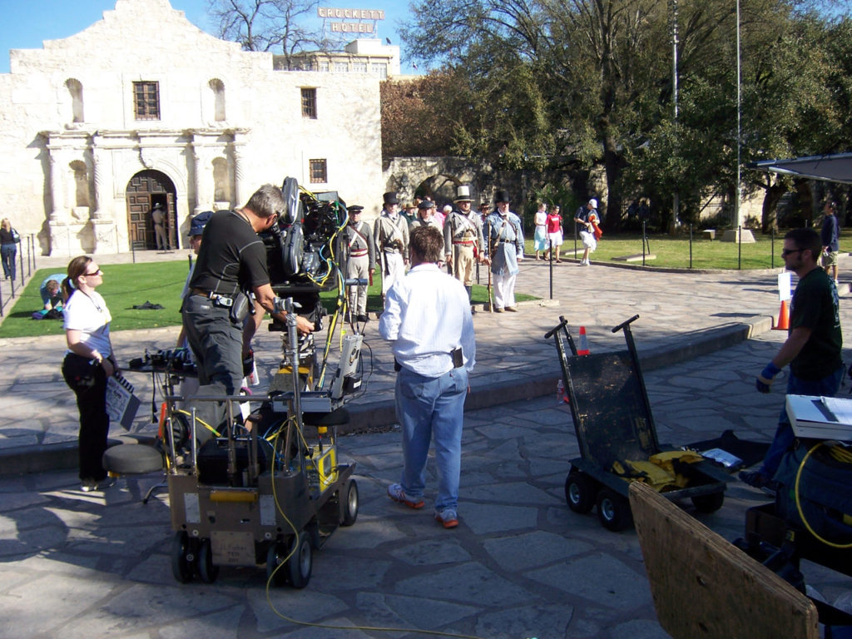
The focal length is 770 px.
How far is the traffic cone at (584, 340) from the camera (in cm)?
563.3
